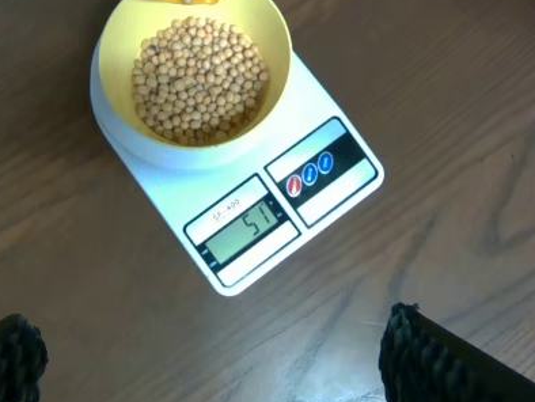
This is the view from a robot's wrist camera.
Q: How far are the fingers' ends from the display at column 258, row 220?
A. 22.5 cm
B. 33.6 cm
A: A
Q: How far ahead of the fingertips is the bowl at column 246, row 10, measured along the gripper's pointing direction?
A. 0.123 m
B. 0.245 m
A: B
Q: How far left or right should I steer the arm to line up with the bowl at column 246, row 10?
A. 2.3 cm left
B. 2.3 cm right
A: B
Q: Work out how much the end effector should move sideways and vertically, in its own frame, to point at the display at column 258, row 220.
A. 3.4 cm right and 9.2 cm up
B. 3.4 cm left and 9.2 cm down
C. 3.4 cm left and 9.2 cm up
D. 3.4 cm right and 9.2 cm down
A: D
